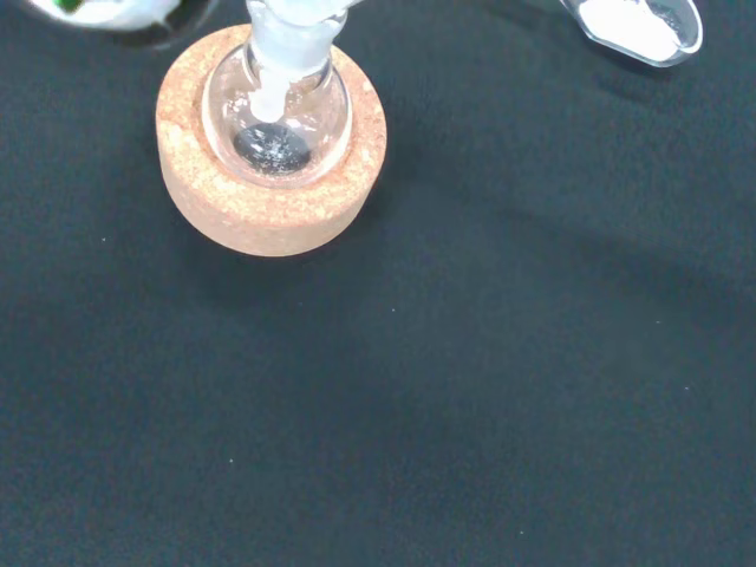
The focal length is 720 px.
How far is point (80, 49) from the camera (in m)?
0.27
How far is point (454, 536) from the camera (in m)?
0.25
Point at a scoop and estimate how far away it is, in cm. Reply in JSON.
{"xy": [632, 26], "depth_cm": 32.7}
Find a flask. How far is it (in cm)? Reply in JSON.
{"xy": [274, 118], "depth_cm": 22.9}
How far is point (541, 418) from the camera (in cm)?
27.0
